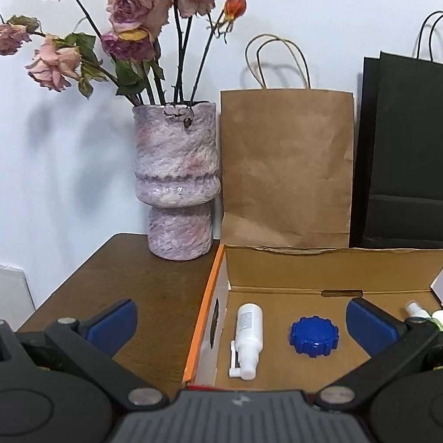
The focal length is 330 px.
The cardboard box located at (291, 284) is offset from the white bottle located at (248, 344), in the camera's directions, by 60 mm right, 35 mm up and 123 mm forward.
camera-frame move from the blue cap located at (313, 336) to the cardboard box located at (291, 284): 10 mm left, 37 mm up and 102 mm forward
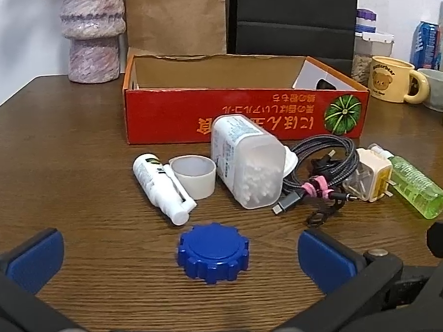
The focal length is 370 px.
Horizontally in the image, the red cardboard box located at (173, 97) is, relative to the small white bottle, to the left.
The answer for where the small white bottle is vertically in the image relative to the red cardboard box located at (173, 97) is down.
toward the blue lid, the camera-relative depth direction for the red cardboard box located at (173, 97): closer
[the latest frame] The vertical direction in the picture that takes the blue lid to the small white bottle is up.
